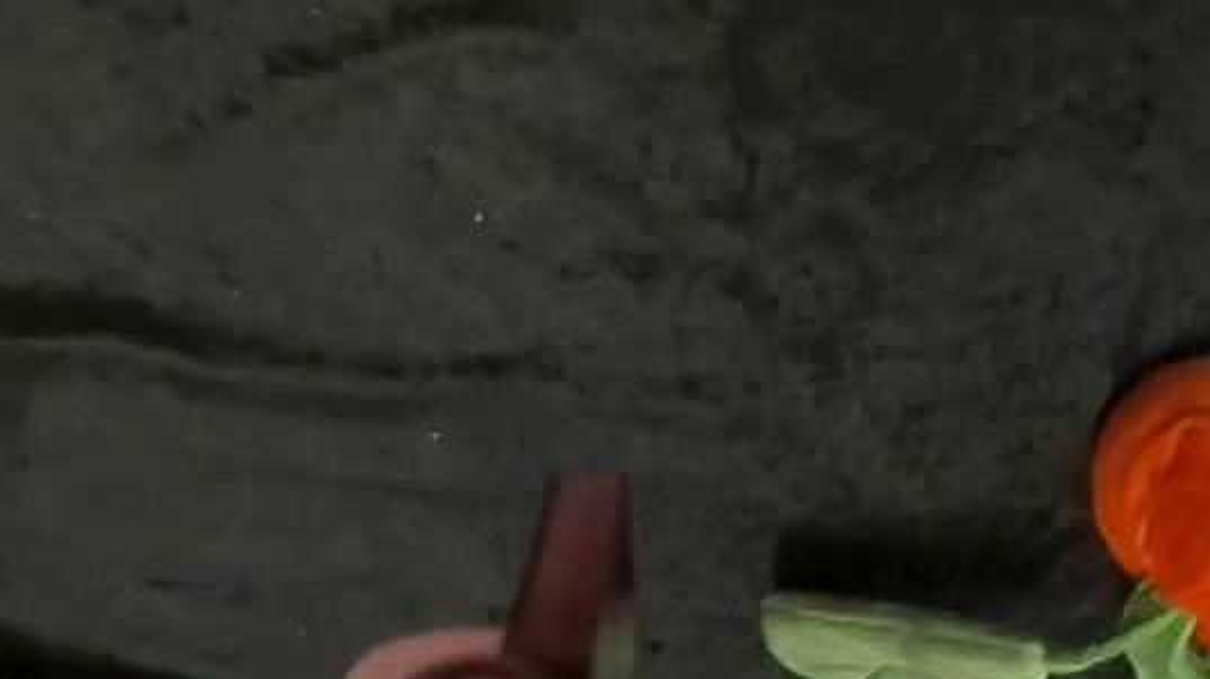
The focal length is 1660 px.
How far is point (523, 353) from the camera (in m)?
0.469
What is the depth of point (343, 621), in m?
0.503
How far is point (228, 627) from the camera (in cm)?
50.1
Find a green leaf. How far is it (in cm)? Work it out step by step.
Pixel: (877, 650)
Opposite edges: (764, 638), (1049, 678)
Size in pixels = √((1049 - 764)² + (678 - 638)²) = 288 px
True size ≈ 8.6 cm
Distance from the camera = focal length × true size / size in pixels = 1660 × 8.6 / 288 = 49.6 cm
